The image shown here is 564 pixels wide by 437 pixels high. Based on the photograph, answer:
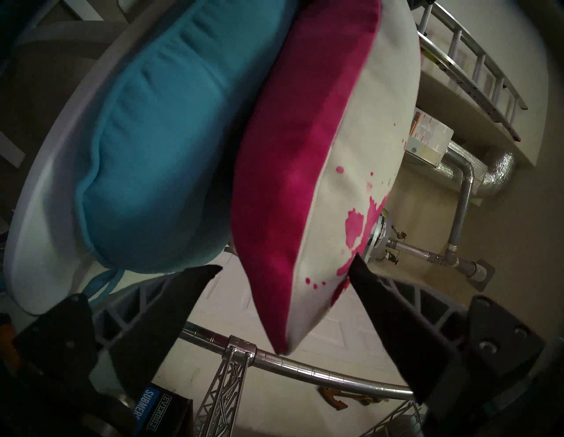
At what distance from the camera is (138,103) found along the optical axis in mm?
107

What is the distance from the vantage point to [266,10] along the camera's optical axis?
0.14 meters

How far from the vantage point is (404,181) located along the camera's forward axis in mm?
2360

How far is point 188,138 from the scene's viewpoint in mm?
130

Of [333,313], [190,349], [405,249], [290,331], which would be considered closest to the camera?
[290,331]

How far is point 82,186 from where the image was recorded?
4.09 inches

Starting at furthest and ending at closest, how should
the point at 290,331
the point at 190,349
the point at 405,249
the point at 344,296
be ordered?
1. the point at 405,249
2. the point at 344,296
3. the point at 190,349
4. the point at 290,331

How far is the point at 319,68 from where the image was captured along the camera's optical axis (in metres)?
0.13

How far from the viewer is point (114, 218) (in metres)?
0.12

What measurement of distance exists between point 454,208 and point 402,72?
304.8 centimetres

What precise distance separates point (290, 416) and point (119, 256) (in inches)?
33.25

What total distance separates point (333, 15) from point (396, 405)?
131.1 centimetres

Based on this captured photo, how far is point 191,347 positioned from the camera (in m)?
0.74

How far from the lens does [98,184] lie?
10.8cm

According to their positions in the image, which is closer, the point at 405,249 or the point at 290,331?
the point at 290,331

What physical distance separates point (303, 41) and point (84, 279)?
0.936ft

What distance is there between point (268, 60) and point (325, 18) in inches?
2.39

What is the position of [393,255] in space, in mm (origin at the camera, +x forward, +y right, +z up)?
(2300, 1282, -474)

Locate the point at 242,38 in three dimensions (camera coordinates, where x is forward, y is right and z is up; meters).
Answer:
(0.139, -0.026, 0.126)

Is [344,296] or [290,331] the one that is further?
[344,296]

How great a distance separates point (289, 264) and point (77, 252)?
187mm

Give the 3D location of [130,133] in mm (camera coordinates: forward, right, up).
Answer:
(108, -82, 44)

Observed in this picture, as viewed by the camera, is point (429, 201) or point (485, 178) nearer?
point (485, 178)
